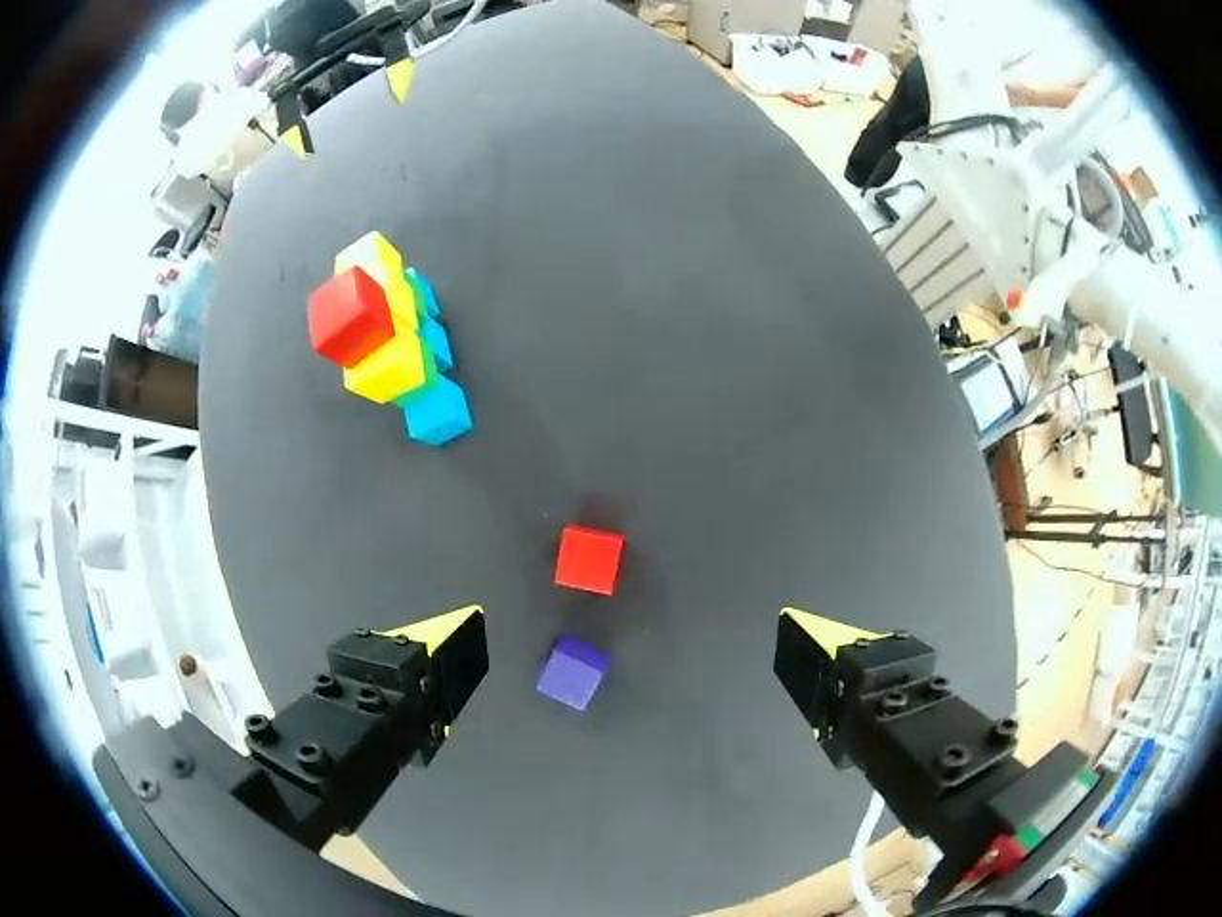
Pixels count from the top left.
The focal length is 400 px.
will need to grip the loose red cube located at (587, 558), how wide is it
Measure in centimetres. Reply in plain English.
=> A gripper closing on the loose red cube located at (587, 558) needs an opening of about 3 centimetres.
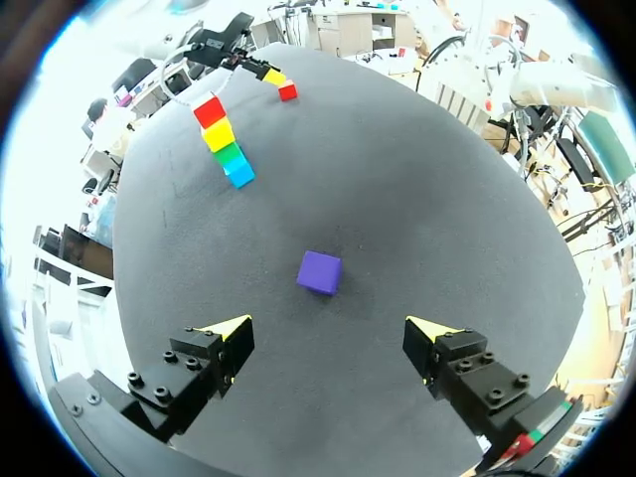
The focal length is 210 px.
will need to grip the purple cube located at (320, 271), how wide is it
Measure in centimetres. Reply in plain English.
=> A gripper closing on the purple cube located at (320, 271) needs an opening of about 3 centimetres.
